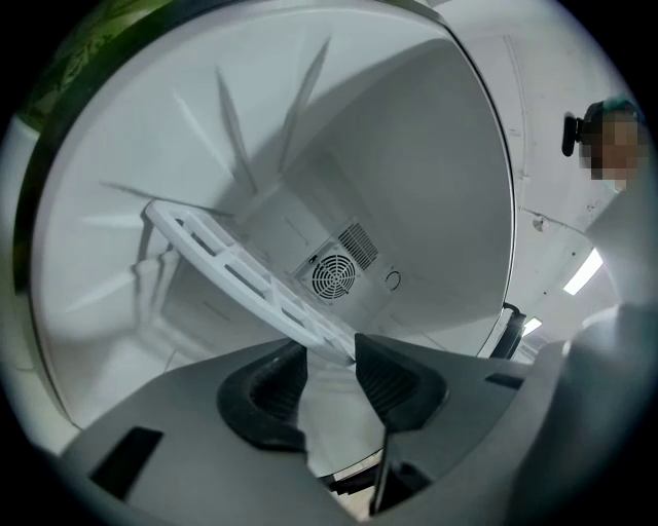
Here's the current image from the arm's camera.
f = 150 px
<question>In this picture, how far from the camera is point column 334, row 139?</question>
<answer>0.173 m</answer>
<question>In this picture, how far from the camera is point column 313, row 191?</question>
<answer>0.213 m</answer>
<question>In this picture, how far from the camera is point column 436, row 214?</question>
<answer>0.159 m</answer>
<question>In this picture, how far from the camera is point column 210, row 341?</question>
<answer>0.216 m</answer>
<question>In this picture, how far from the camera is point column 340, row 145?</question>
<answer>0.178 m</answer>
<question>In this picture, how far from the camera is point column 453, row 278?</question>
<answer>0.212 m</answer>
